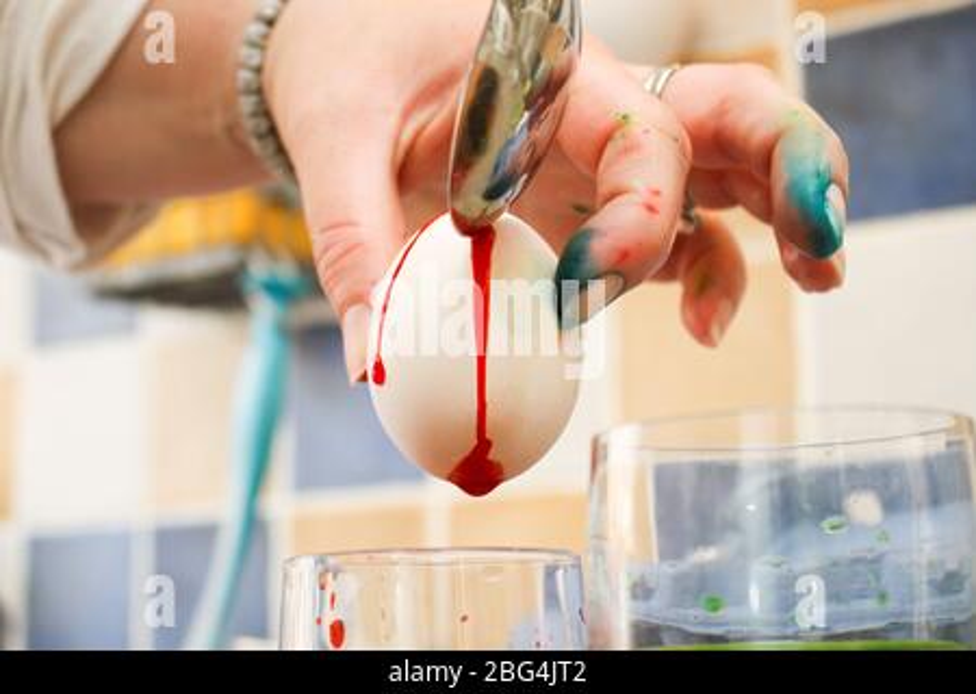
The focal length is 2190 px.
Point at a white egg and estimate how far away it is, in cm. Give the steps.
Location: (450, 352)
Edges: (447, 215), (476, 495)
Apparent size = √((476 − 447)² + (495 − 215)²) = 281 px
Real size ≈ 6.3 cm
Distance = focal length × real size / apparent size = 2190 × 6.3 / 281 = 49.1 cm
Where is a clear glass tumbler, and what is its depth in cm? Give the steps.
Location: (434, 601)
Edges: (283, 601), (582, 599)
Apparent size = √((582 − 283)² + (601 − 599)²) = 299 px
Real size ≈ 6.9 cm
Distance = focal length × real size / apparent size = 2190 × 6.9 / 299 = 50.5 cm
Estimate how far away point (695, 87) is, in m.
0.53
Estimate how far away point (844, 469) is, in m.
0.53
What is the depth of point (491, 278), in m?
0.49
